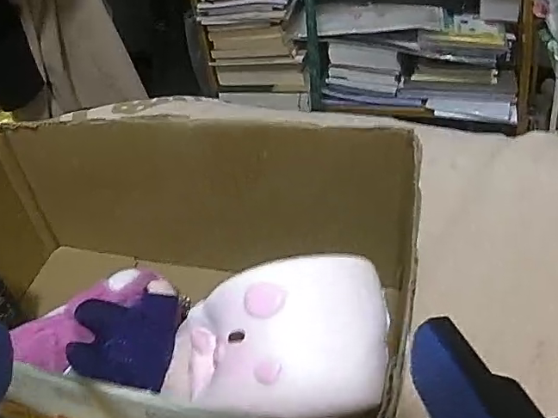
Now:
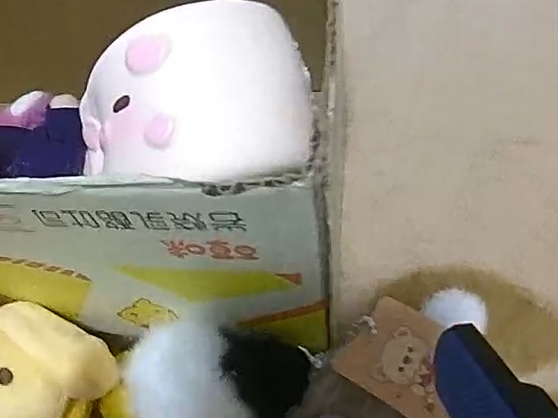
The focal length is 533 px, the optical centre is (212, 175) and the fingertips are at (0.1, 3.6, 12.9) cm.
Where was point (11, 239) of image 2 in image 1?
out of view
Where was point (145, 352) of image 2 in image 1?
out of view
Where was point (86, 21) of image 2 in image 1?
[185, 206]
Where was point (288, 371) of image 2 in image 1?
out of view
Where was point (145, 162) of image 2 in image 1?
[251, 393]
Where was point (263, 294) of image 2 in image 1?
out of view
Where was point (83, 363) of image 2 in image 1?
out of view
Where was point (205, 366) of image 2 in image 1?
out of view
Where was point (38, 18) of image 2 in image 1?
[137, 190]
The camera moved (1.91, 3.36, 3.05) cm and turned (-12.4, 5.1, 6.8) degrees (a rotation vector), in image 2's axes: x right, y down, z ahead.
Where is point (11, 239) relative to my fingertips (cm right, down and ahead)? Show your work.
Same point in image 1: out of view, so can't triangulate
Depth by eye ≈ 15.4 cm
Right of the camera ≈ -6.2 cm
Down from the camera ≈ 1.9 cm
Offset = (right, down, depth) − fingertips = (-6.2, 1.9, 15.4) − (0.1, 3.6, 12.9) = (-6.3, -1.7, 2.5) cm
Between the fingers? no
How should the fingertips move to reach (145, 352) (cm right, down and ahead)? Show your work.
Same point in image 1: out of view, so can't triangulate
Depth by eye ≈ 16.9 cm
Right of the camera ≈ -2.2 cm
Down from the camera ≈ 5.9 cm
Offset = (right, down, depth) − fingertips = (-2.2, 5.9, 16.9) − (0.1, 3.6, 12.9) = (-2.3, 2.3, 4.0) cm
Between the fingers? no
